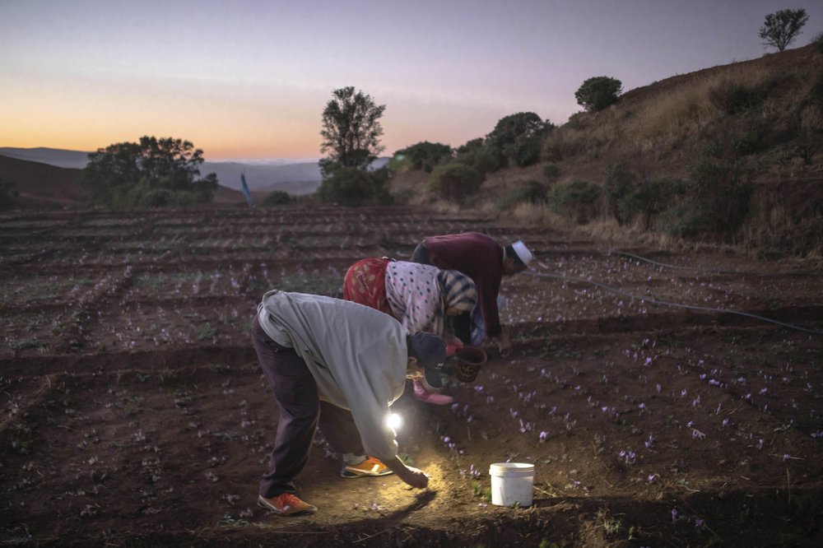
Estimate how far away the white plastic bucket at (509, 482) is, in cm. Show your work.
Opposite edges: (490, 483), (534, 483)
Real span: about 26.1 cm
Span in pixels = 534 - 490 = 44 px
Focal length: about 540 px
Depth = focal length * real span / span in pixels = 540 * 26.1 / 44 = 320.3 cm
